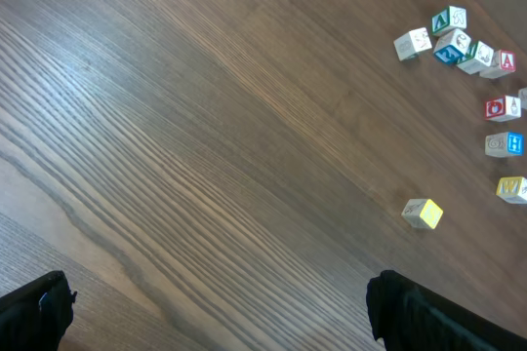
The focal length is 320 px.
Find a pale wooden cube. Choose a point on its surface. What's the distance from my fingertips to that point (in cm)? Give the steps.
Where the fingertips would meet: pixel (221, 288), depth ≈ 9.5 cm
Pale wooden cube: pixel (504, 142), depth ≈ 45.9 cm
Ahead = object depth - fingertip depth = 45.9 - 9.5 = 36.4 cm
Right of the fingertips ≈ 41.0 cm
Down from the fingertips ≈ -8.3 cm
Distance = √(ahead² + right² + down²) = √(36.4² + 41.0² + (-8.3)²) = 55.5 cm
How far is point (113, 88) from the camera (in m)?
0.344
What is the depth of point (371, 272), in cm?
40.8
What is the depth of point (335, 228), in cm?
40.0
